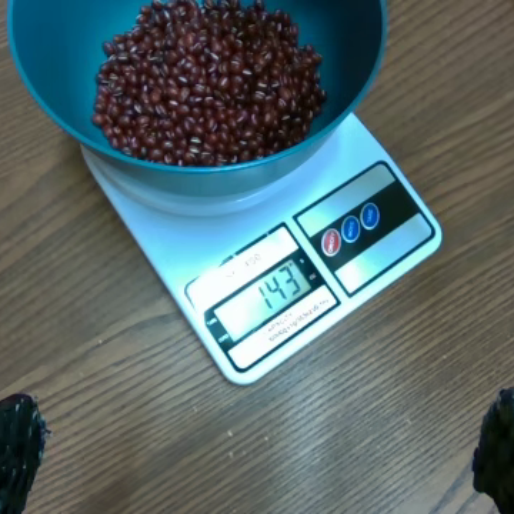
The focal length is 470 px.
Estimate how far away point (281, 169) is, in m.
0.203
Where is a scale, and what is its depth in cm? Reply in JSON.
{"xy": [271, 257], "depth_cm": 25.7}
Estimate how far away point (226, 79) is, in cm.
23.8
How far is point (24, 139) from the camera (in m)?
0.293
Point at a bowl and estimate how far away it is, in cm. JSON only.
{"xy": [59, 30], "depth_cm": 22.6}
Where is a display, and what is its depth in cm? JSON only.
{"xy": [271, 293], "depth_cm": 25.3}
